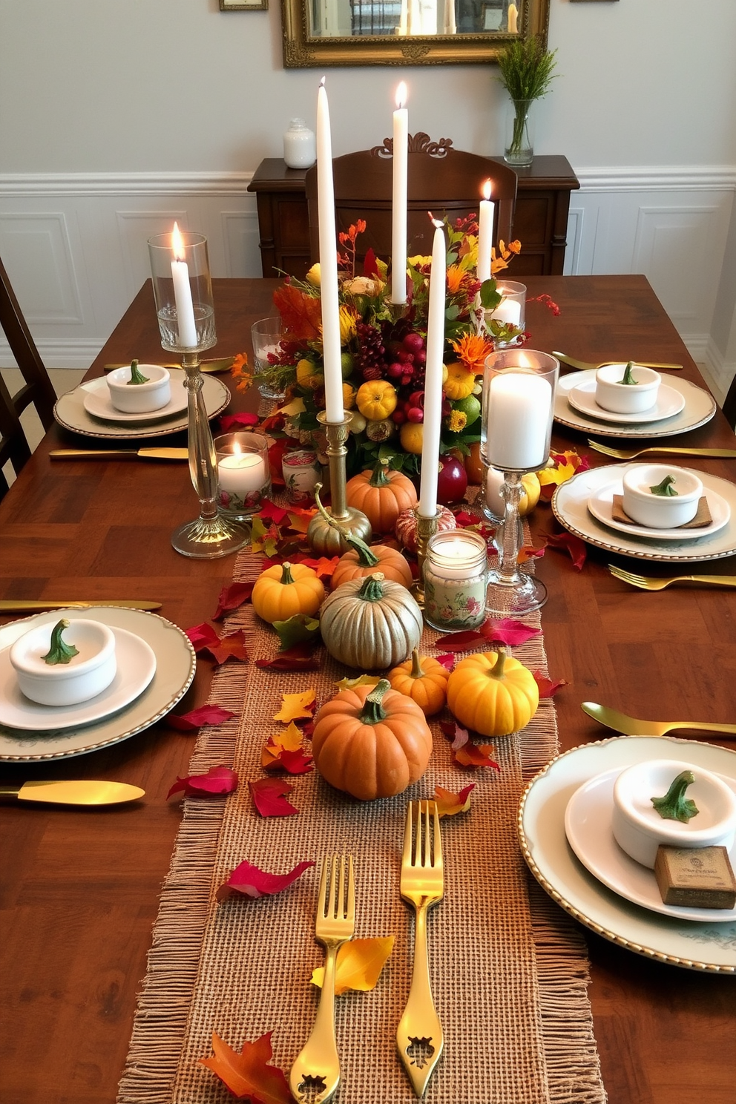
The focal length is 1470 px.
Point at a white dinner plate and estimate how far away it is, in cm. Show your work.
Pixel: (131, 429)
Edge pixels: (56, 420), (226, 404)
Apparent span = √((226 − 56)² + (420 − 404)²) = 171 px
Real span ≈ 22.6 cm
Distance = focal length × real span / apparent span = 1470 × 22.6 / 171 = 194.3 cm
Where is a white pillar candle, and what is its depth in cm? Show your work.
Pixel: (326, 260)
Edge pixels: (323, 77), (333, 422)
Apparent span = √((333 − 323)² + (422 − 77)²) = 345 px
Real span ≈ 34.3 cm
Distance = focal length × real span / apparent span = 1470 × 34.3 / 345 = 146.1 cm
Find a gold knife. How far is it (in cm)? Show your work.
Pixel: (118, 454)
Edge pixels: (49, 454), (188, 454)
Apparent span = 188 − 49 = 139 px
Real span ≈ 17.7 cm
Distance = focal length × real span / apparent span = 1470 × 17.7 / 139 = 187.2 cm
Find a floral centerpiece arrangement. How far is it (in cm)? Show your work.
Pixel: (391, 352)
Edge pixels: (271, 429), (518, 251)
Apparent span = √((518 − 271)² + (429 − 251)²) = 304 px
Real span ≈ 34.9 cm
Distance = focal length × real span / apparent span = 1470 × 34.9 / 304 = 168.8 cm
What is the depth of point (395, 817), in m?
1.319
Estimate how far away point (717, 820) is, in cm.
121.7
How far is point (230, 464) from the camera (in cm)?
173.4
